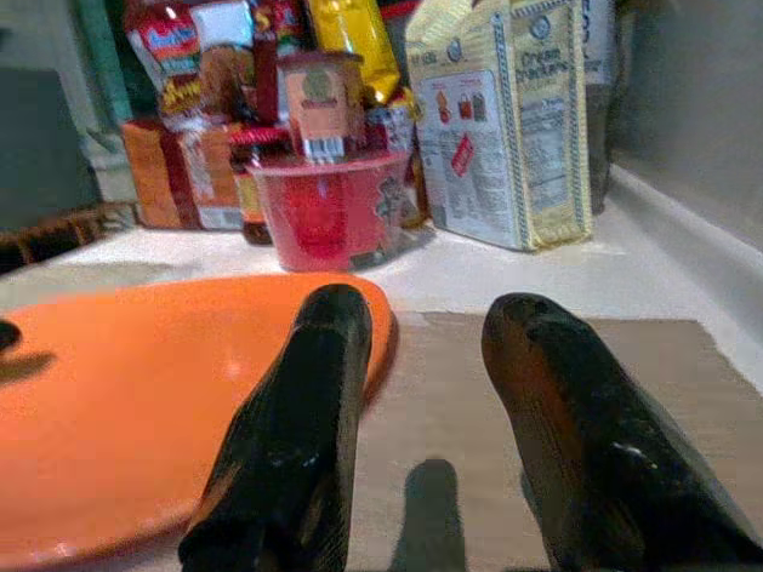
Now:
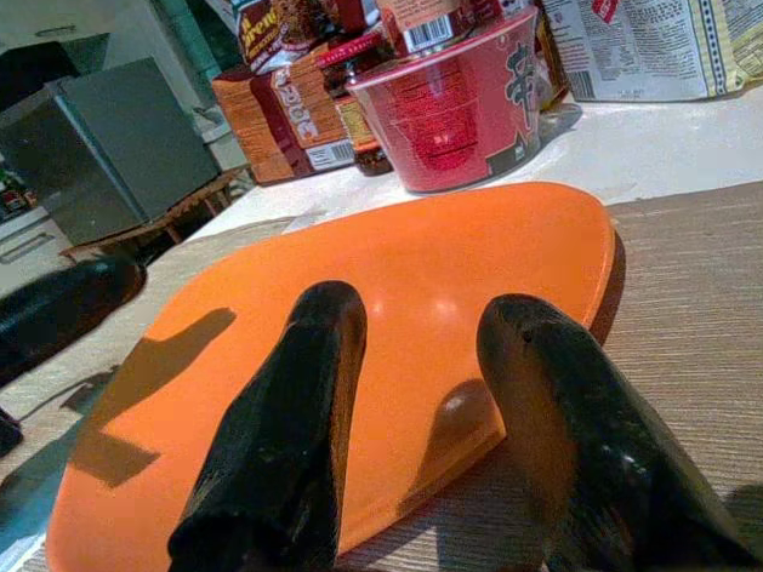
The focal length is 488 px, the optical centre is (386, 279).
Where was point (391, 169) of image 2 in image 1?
[271, 243]
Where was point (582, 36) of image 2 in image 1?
[443, 181]
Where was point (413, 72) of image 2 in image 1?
[303, 175]
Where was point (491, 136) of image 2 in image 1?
[358, 239]
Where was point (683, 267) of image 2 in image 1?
[456, 363]
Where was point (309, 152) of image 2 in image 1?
[202, 210]
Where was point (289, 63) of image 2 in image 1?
[202, 130]
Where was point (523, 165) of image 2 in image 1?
[380, 267]
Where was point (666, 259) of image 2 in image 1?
[447, 357]
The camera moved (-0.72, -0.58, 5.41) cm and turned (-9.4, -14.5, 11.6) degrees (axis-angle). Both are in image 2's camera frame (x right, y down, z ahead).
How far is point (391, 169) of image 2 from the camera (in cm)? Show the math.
In image 1: (271, 243)
Lens distortion: small
Without the rotation = (271, 243) rotated by (9.4, 14.5, -11.6) degrees = (382, 175)
Disparity in x = 382 − 391 = -9 px, too small to triangulate
Depth ≈ 42.2 cm
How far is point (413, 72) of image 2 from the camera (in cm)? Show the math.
In image 1: (303, 175)
Lens distortion: small
Without the rotation = (303, 175) rotated by (9.4, 14.5, -11.6) degrees = (398, 97)
Disparity in y = 97 − 72 = 25 px
Pixels from centre = 97 − 279 = -182 px
Depth = (focal length × move down − pixels from centre × move ahead) / disparity = (488 × (-0.58) − (-182) × 5.41) / 25 = (-283.04 − (-984.62)) / 25 = 701.58 / 25 = 28.1 cm
